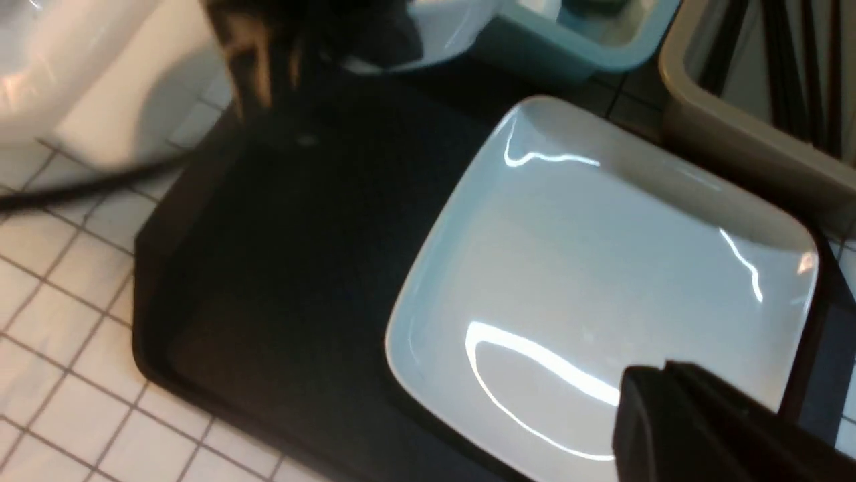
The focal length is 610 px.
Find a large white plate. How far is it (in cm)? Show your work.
Pixel: (602, 280)
Edge pixels: (430, 231), (780, 406)
Size in pixels = sqrt((780 - 430)^2 + (406 - 231)^2) = 391 px
True size: about 25.1 cm
Distance = focal length * true size / size in pixels = 610 * 25.1 / 391 = 39.2 cm
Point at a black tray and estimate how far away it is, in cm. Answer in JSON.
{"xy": [281, 268], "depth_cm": 40.6}
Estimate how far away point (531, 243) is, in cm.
42.2
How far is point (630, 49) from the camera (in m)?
0.38
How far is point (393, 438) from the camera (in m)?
0.38
